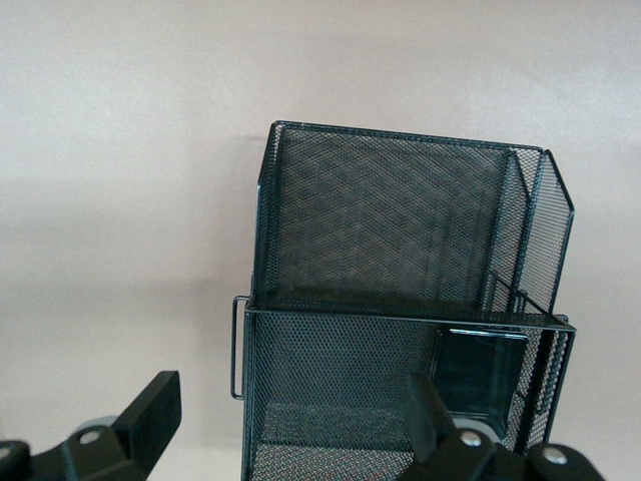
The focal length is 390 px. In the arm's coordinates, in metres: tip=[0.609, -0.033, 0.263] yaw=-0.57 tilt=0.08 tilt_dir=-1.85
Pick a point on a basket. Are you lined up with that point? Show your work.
Basket: at (401, 135)
Going straight down, the gripper lands at: (305, 250)
Error right in the picture ≈ 0.095 m
Error up in the picture ≈ 0.118 m
Picture right, in the arm's axes = (cos(yaw), sin(yaw)) = (cos(-0.57), sin(-0.57)) = (0.842, -0.540)
Picture up, in the arm's axes = (-sin(yaw), cos(yaw)) = (0.540, 0.842)
Move = error right * picture right + error up * picture up = 0.095 * (0.842, -0.540) + 0.118 * (0.540, 0.842) = (0.144, 0.048) m
Goal = tip + move = (0.609, -0.033) + (0.144, 0.048) = (0.753, 0.015) m
Length of the move = sqrt(0.144^2 + 0.048^2) = 0.152 m
Lined up (within 0.02 m)? 0.152 >= 0.02, so no
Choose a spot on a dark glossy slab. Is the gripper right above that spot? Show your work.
Dark glossy slab: at (479, 371)
Going straight down, the gripper lands at: (305, 250)
Error right in the picture ≈ 0.140 m
Error up in the picture ≈ -0.073 m
Picture right, in the arm's axes = (cos(yaw), sin(yaw)) = (cos(-0.57), sin(-0.57)) = (0.842, -0.540)
Picture up, in the arm's axes = (-sin(yaw), cos(yaw)) = (0.540, 0.842)
Move = error right * picture right + error up * picture up = 0.140 * (0.842, -0.540) + (-0.073) * (0.540, 0.842) = (0.078, -0.137) m
Goal = tip + move = (0.609, -0.033) + (0.078, -0.137) = (0.687, -0.170) m
Length of the move = sqrt(0.078^2 + (-0.137)^2) = 0.158 m
Lined up (within 0.02 m)? 0.158 >= 0.02, so no
